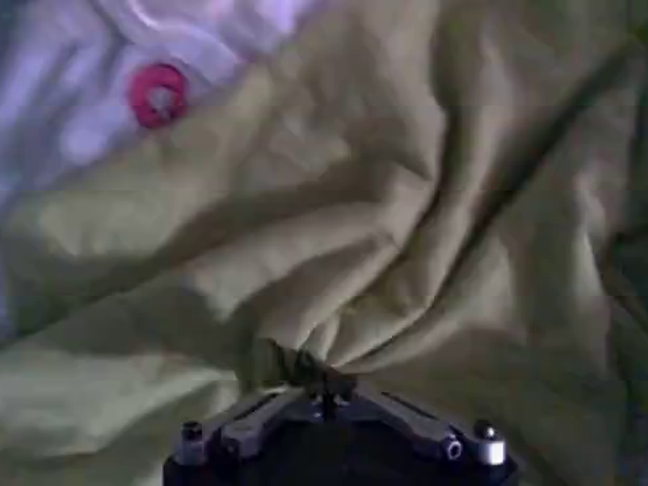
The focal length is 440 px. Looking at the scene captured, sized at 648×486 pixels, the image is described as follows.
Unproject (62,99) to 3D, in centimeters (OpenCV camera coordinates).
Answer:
(-13.8, -7.6, 22.1)

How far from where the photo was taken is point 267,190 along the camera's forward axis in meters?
0.243

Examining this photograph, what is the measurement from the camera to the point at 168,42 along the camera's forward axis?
8.65 inches

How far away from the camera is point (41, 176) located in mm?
225

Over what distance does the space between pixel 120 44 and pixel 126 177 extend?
68 millimetres

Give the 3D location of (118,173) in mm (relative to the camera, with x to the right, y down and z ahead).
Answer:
(-106, -36, 219)

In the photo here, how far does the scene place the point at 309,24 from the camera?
0.743 ft

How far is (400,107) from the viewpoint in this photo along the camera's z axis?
0.774ft

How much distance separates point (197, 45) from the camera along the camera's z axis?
22.1cm

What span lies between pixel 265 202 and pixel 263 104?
0.172 feet

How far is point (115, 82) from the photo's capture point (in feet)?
0.722

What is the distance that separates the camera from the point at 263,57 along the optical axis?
227mm

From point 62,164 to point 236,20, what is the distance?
0.392 ft

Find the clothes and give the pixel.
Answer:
(312, 225)

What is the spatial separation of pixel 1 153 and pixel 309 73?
0.172m
